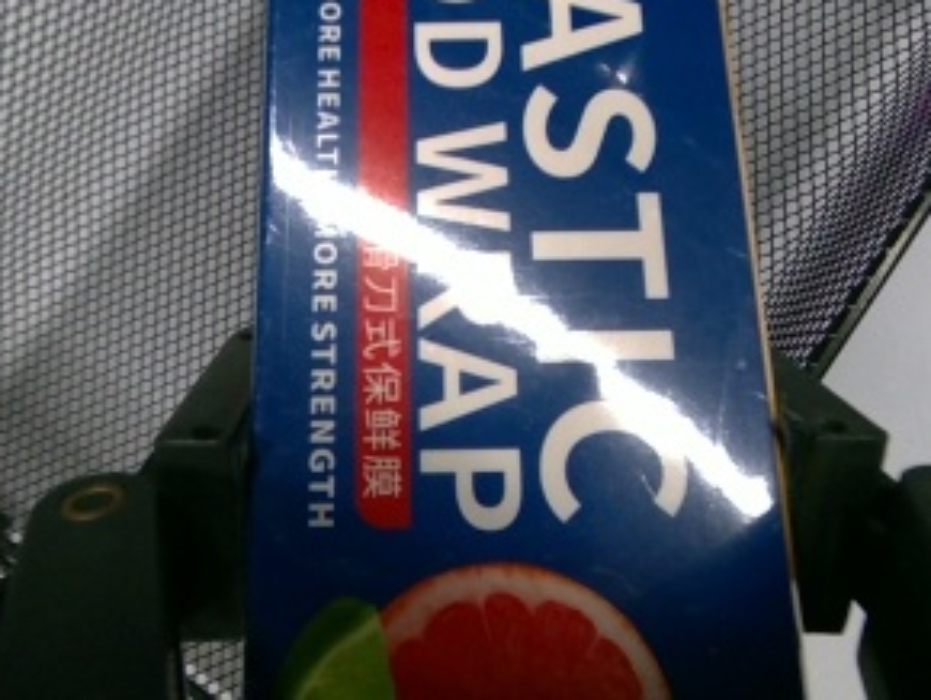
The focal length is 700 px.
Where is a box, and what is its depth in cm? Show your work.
Location: (521, 219)
Edge pixels: (258, 314), (762, 314)
Apparent span = 762 − 258 = 504 px
Actual span ≈ 5.4 cm
Distance = focal length × actual span / apparent span = 700 × 5.4 / 504 = 7.5 cm
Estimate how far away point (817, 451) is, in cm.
7.0
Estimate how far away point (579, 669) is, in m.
0.066
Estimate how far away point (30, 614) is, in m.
0.053
